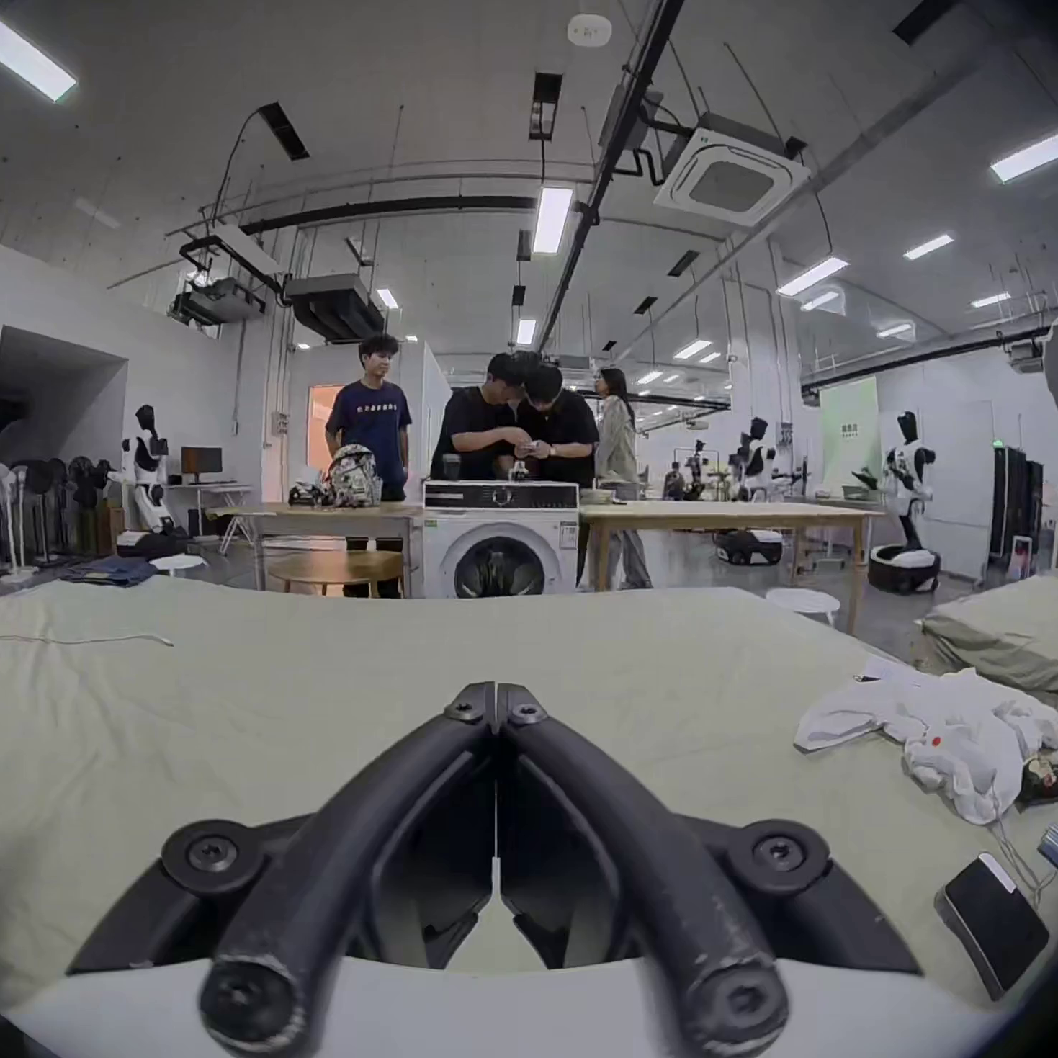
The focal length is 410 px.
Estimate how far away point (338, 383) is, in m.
6.280
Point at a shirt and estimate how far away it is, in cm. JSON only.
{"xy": [367, 416], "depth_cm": 236.3}
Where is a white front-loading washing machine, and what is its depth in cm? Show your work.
Position in the image: (492, 536)
Opposite edges: (422, 538), (577, 540)
Apparent size = sqrt((577 - 422)**2 + (540 - 538)**2) = 155 px
True size ~ 57.7 cm
Depth = focal length * true size / apparent size = 410 * 57.7 / 155 = 152.6 cm
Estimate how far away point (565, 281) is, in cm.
522.2
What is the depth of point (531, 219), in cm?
566.7
